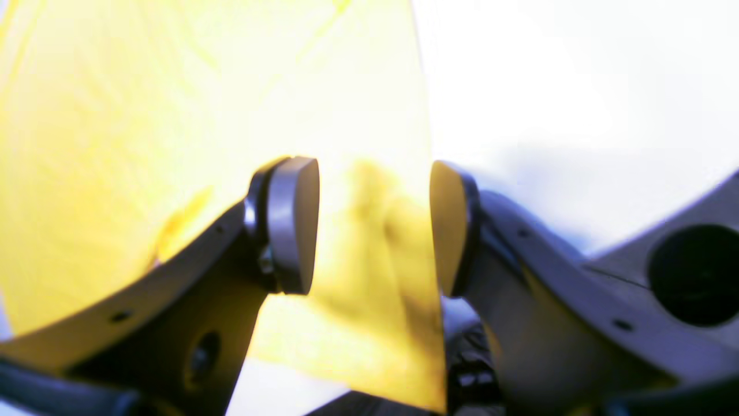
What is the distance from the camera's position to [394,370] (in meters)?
0.168

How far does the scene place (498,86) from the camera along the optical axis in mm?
146

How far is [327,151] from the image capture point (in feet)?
0.592

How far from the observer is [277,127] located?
7.56 inches

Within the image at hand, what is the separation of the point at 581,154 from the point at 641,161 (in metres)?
0.021

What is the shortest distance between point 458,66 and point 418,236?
3.35 inches

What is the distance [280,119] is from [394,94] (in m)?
0.072

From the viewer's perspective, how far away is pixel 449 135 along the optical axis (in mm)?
155

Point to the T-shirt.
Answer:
(173, 115)

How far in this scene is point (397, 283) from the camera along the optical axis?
166 millimetres

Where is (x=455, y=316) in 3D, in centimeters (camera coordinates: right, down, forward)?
(4.2, 5.3, 15.5)

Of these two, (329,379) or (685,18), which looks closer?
(685,18)

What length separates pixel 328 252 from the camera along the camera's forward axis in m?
0.182

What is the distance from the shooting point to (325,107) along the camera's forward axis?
0.180 meters

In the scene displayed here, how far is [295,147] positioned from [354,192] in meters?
0.047

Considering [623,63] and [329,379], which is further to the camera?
[329,379]

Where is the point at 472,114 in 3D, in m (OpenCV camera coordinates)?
(0.049, -0.045, 0.151)
